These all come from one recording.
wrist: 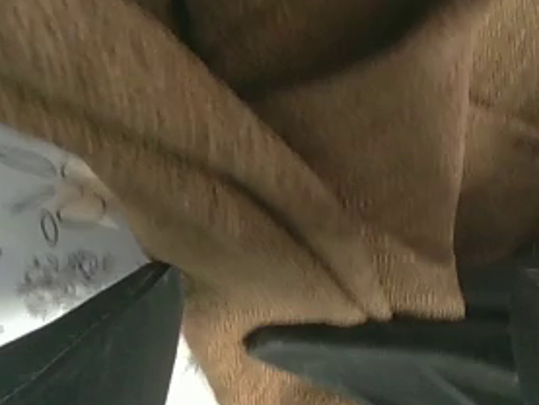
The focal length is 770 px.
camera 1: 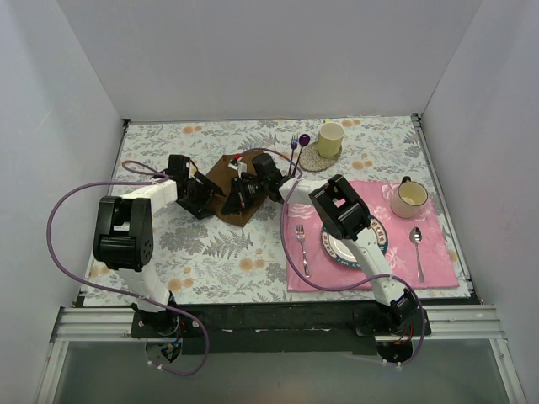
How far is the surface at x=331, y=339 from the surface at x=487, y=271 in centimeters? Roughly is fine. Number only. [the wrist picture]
4
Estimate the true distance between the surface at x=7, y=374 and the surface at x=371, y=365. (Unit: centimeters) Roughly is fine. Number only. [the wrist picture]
9
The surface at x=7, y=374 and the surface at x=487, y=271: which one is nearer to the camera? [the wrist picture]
surface at x=7, y=374
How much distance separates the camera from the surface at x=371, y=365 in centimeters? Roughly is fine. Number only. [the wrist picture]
16
